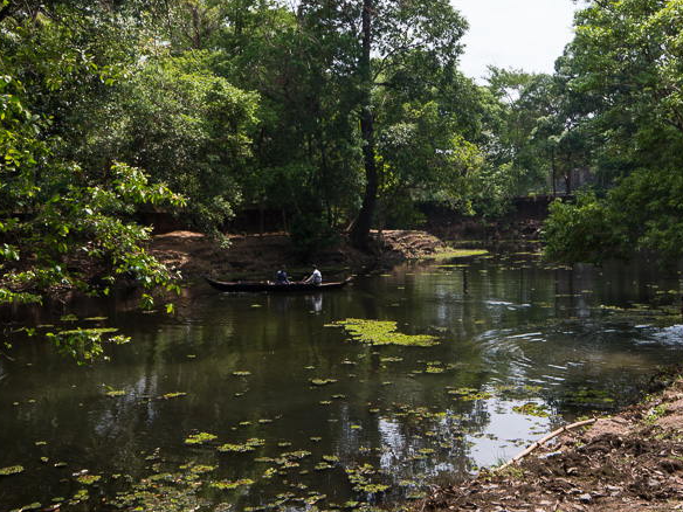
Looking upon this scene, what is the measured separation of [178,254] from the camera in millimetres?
26460

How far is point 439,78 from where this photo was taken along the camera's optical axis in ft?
99.2

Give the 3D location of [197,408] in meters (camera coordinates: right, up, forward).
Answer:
(-2.08, -2.20, 9.62)

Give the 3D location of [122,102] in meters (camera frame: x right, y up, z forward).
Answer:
(-5.80, 4.09, 17.28)

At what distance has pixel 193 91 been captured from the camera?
70.2 feet

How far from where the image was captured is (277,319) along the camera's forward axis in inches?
677

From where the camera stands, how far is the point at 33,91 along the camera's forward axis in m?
13.5

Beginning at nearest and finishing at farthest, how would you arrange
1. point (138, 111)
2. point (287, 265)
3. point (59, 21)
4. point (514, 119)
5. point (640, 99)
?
point (59, 21), point (640, 99), point (138, 111), point (287, 265), point (514, 119)

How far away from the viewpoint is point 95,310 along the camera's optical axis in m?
19.2

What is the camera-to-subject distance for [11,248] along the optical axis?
197 inches

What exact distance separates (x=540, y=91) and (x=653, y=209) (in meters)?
37.7

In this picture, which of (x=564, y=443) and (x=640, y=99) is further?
(x=640, y=99)

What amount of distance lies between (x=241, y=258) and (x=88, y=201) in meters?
23.8

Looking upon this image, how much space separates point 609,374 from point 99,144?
49.5ft

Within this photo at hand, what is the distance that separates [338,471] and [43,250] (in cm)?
374

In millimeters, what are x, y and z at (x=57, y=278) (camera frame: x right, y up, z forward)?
(-2349, -183, 5496)

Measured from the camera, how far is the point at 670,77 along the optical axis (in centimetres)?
1213

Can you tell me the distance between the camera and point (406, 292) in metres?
21.9

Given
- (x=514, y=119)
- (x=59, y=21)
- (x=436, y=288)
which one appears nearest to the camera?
(x=59, y=21)

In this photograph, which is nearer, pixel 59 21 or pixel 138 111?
pixel 59 21

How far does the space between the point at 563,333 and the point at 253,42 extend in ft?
66.8

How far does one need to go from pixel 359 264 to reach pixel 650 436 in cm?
2647

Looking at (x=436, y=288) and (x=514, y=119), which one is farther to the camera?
(x=514, y=119)
